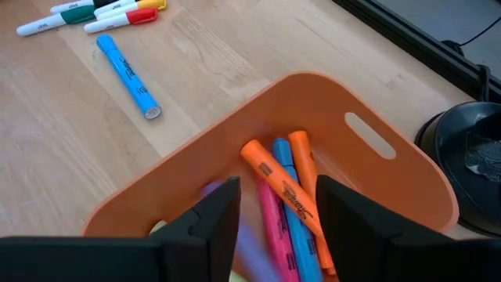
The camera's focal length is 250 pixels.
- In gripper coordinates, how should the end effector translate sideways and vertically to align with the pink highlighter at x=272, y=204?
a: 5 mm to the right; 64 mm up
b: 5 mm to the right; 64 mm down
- b
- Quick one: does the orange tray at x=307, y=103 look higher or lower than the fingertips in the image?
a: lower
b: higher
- b
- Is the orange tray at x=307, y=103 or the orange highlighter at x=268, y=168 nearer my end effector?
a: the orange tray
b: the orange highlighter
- b
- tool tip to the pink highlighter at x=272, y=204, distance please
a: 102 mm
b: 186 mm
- a
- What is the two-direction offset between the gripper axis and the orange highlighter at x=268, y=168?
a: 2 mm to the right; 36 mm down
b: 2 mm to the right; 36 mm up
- a
